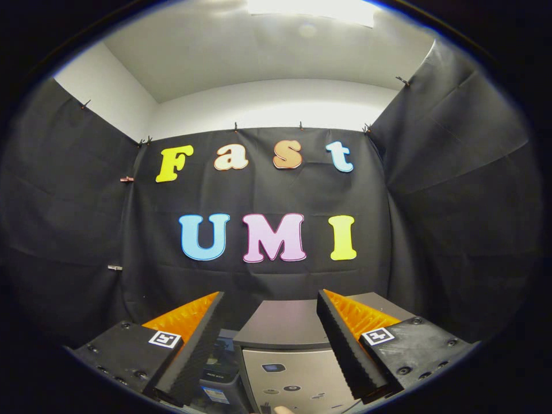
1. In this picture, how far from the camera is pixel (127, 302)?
0.804 m
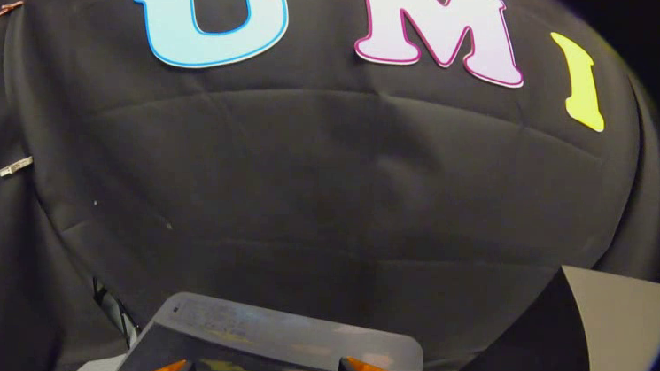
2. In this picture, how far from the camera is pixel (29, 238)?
0.499 m
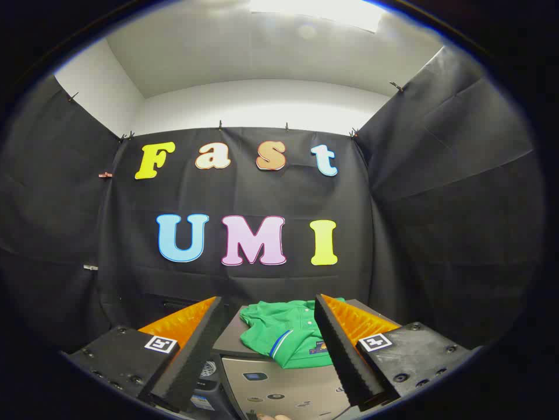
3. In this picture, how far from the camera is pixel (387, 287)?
0.849 m
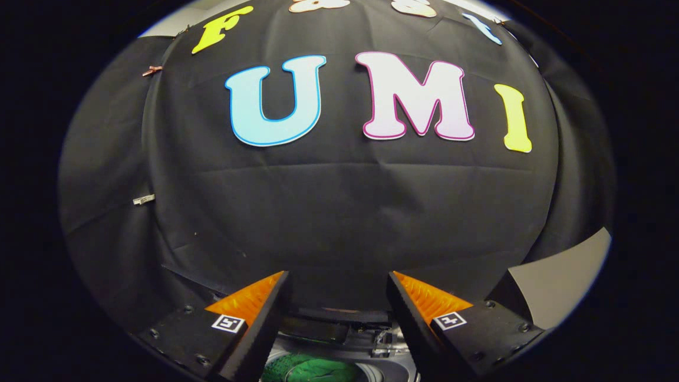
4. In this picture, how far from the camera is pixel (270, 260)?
0.616 m
